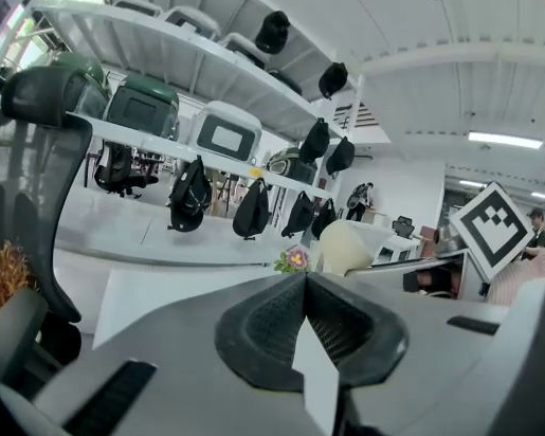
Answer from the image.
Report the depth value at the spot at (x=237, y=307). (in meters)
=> Close to 0.071 meters.
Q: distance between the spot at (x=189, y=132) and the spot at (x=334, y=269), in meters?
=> About 0.723 meters apart.
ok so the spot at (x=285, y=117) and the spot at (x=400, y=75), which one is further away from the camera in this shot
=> That would be the spot at (x=400, y=75).
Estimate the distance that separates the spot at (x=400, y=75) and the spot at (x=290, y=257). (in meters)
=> 2.614 meters or so.
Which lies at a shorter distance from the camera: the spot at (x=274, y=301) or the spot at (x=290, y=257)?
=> It looks like the spot at (x=274, y=301) is nearer.
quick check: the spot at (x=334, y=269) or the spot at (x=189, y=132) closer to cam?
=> The spot at (x=334, y=269) is in front.
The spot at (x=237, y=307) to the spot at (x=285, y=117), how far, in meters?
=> That's roughly 1.120 meters.
